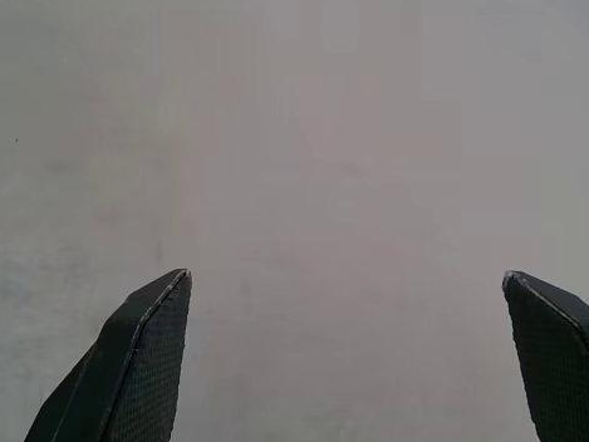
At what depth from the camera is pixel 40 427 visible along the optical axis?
65mm

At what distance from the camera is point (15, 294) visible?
160 mm

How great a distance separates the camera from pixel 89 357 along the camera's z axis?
7.5 centimetres

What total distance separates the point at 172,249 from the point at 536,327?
4.87 inches

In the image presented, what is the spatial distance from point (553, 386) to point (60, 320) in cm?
14.0

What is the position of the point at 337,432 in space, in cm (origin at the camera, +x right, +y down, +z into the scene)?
(1.1, 5.3, 12.4)

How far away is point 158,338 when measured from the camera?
0.278 ft

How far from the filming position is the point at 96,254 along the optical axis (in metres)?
0.172

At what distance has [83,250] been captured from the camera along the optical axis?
0.567ft

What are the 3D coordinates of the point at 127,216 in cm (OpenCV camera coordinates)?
(-6.2, -0.2, 18.3)

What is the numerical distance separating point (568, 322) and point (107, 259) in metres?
0.143

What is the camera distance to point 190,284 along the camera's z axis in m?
0.107

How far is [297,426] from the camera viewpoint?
0.123 meters

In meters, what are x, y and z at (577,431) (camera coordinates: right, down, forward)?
(0.043, 0.032, 0.074)

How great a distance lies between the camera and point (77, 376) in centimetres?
7.2
